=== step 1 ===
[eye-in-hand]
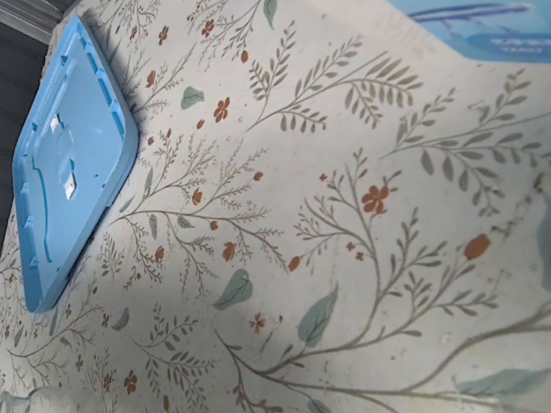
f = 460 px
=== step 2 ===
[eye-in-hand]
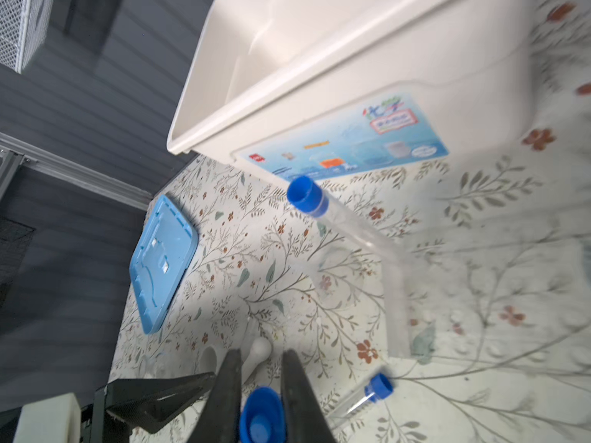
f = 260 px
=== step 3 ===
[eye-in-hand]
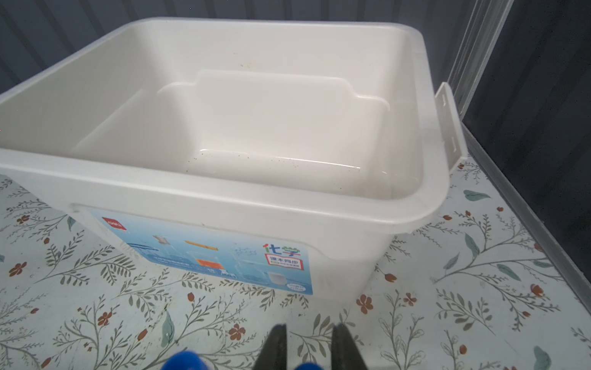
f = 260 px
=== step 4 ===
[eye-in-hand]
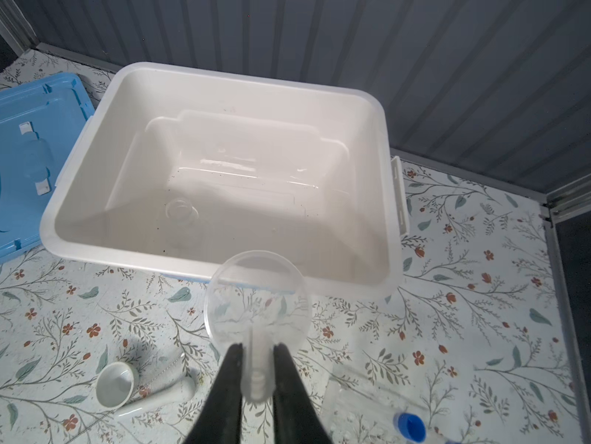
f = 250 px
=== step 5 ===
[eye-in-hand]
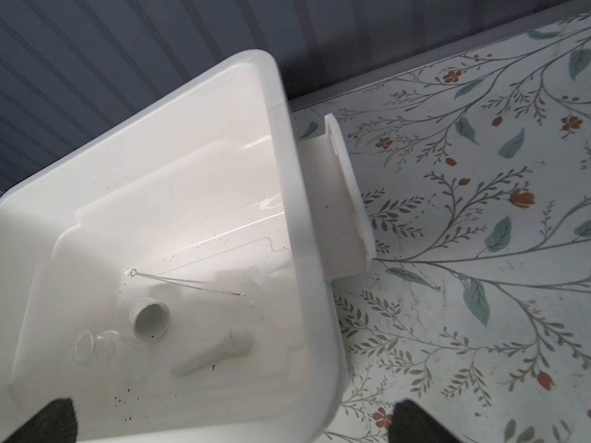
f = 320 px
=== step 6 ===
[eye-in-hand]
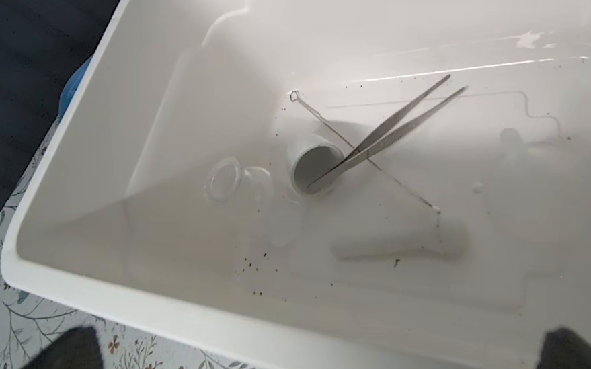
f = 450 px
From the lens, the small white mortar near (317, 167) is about 14 inches away.
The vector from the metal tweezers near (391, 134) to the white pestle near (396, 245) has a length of 3 inches.
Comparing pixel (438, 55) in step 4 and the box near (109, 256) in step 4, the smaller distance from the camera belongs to the box near (109, 256) in step 4.
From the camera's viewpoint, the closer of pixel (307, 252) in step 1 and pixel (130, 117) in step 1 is pixel (307, 252) in step 1.
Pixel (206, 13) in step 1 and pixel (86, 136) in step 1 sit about 8 inches from each other.
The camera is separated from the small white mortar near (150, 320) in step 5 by 13 inches.
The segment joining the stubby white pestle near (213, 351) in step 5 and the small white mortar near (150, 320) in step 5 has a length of 3 inches.
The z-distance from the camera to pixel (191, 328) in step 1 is 12 inches.
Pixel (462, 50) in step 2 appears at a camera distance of 6 inches.
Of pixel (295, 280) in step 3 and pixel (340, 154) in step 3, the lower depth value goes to pixel (295, 280) in step 3.
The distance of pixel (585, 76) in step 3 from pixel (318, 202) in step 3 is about 15 inches.
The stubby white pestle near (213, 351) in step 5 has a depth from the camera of 13 inches.
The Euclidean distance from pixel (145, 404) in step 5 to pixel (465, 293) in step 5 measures 13 inches.
